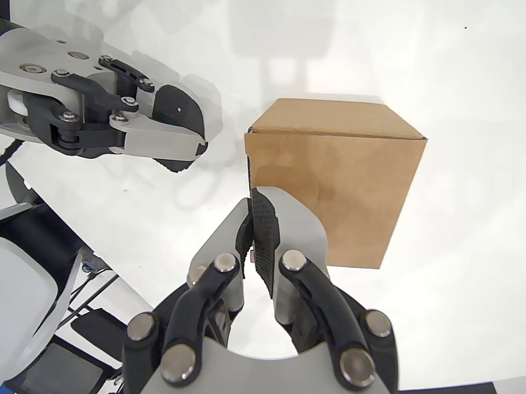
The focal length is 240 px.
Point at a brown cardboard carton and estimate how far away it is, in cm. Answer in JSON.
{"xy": [349, 160], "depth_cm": 11.0}
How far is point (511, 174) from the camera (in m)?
0.179
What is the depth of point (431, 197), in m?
0.203
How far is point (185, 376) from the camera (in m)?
0.055
